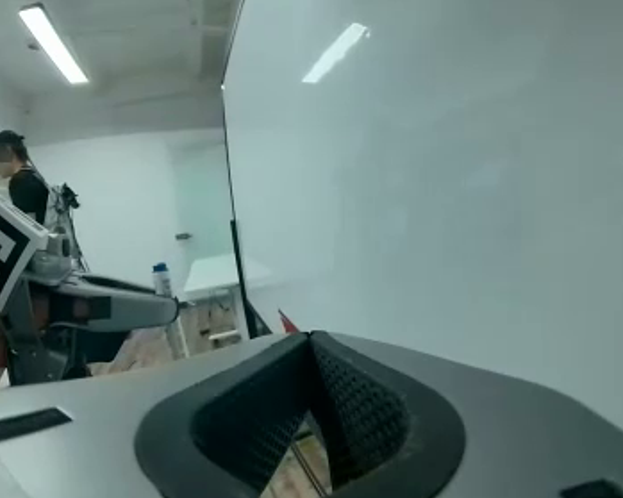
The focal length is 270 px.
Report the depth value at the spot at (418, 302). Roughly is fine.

Around 0.20 metres.

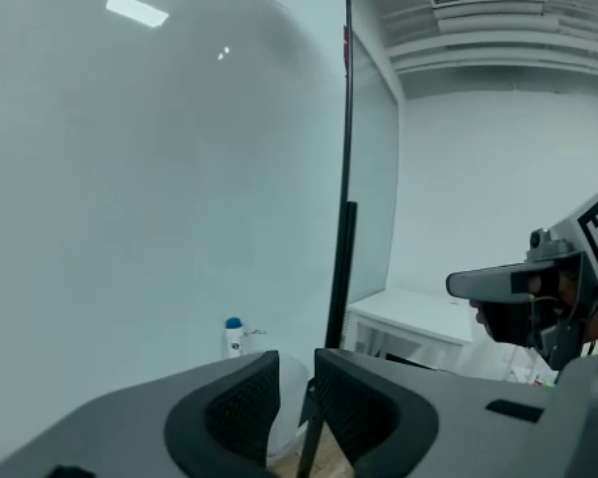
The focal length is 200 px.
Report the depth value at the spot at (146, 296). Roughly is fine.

Around 0.12 metres.

